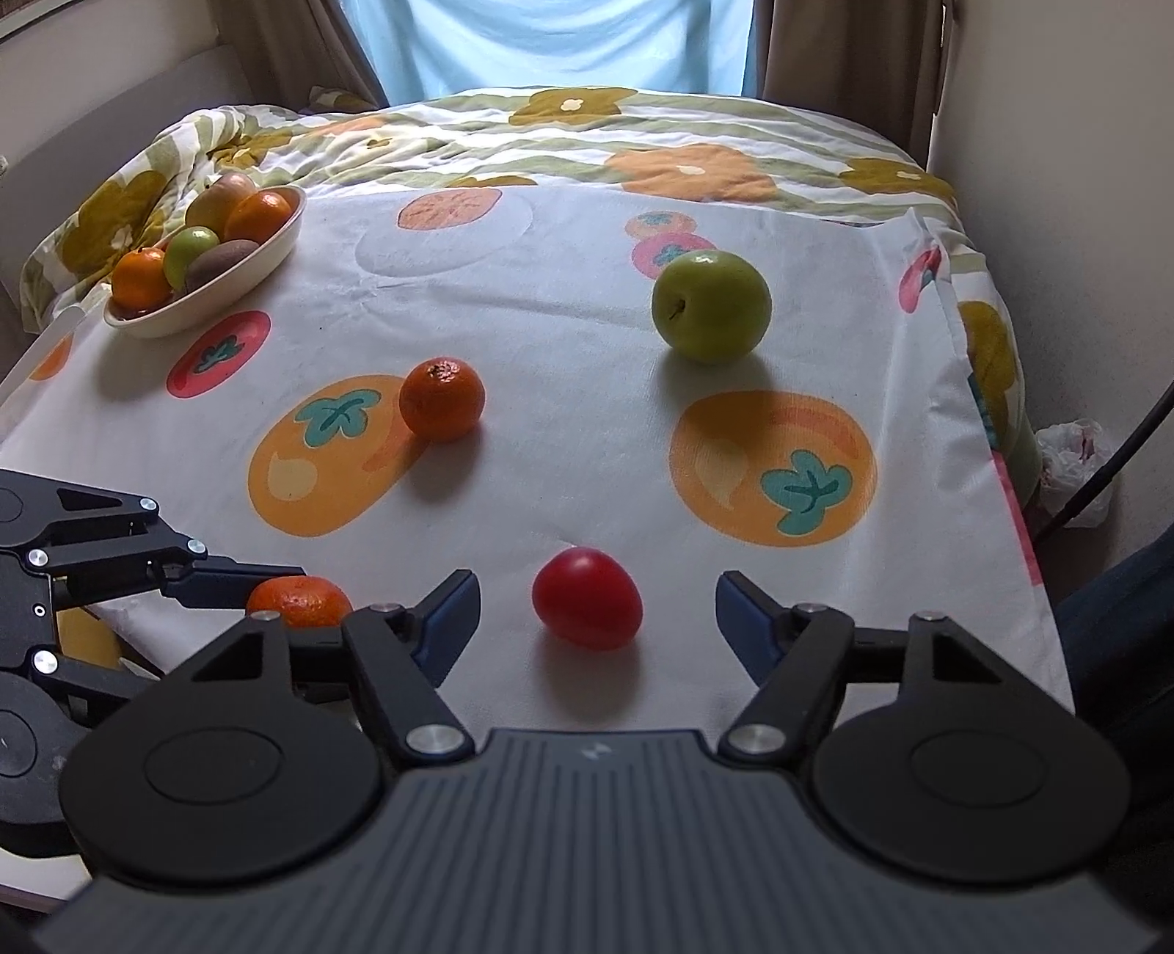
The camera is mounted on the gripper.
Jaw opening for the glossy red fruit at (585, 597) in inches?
1.4 inches
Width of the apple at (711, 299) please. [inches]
2.1 inches
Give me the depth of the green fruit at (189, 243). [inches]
12.2 inches
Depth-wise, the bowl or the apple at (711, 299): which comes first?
The apple
